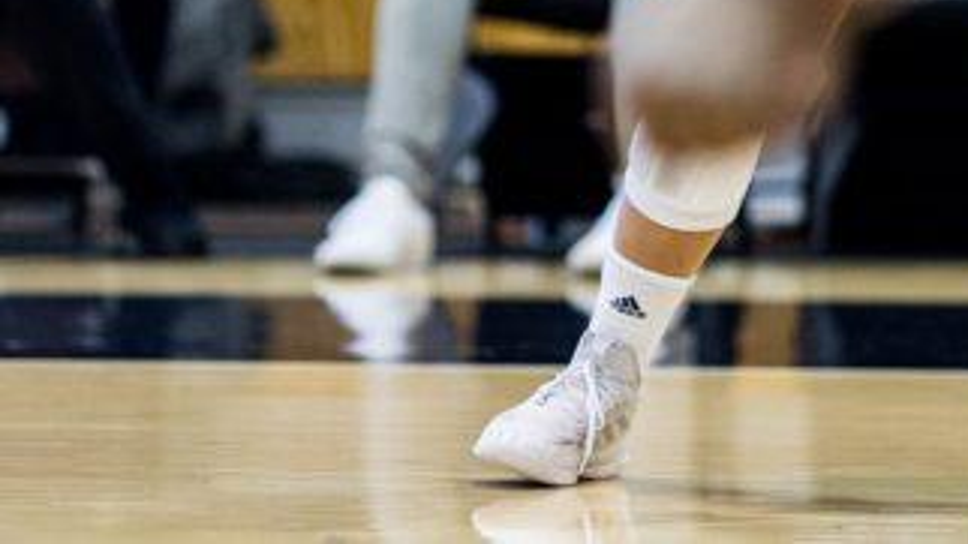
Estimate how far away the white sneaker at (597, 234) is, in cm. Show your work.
Edges: (621, 196), (563, 266)
Physical size across the line of sight ≈ 18.1 cm
Size in the image = √((621 − 563)² + (266 − 196)²) = 91 px
Focal length ≈ 6510 px
Depth = focal length × physical size ÷ size in the image = 6510 × 18.1 ÷ 91 = 1294.8 cm
